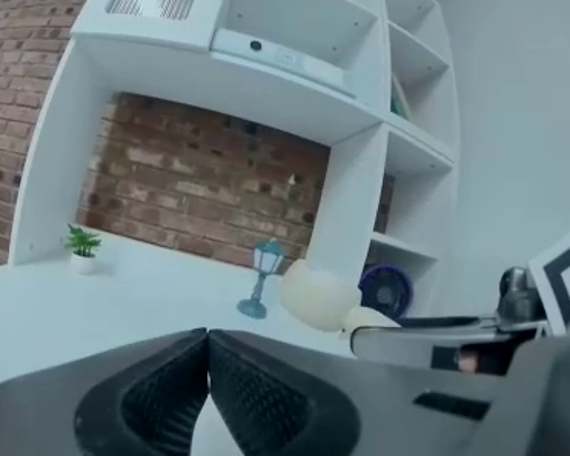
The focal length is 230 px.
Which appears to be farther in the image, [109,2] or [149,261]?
[149,261]

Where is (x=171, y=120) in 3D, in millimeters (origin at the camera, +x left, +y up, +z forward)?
(337, 341, 616)

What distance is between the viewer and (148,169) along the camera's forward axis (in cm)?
60.4

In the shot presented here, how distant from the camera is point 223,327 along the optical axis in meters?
0.436

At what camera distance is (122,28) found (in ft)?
0.912

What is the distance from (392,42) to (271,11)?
0.371 metres

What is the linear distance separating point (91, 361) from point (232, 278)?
0.605 metres

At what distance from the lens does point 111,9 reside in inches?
10.50

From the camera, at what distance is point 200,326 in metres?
0.407

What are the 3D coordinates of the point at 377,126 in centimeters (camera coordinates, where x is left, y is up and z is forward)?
(-22.6, 23.0, 53.5)

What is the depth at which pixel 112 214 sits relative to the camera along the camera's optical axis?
0.573m

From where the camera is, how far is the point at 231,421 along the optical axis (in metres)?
0.088

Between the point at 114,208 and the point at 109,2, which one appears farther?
the point at 114,208

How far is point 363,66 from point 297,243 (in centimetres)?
57.0

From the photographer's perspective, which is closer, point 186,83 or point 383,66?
point 186,83

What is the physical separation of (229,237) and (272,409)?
676 mm

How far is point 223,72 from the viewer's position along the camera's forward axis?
41.6cm

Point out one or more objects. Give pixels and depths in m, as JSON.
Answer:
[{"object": "potted plant", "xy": [83, 244], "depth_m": 0.375}]
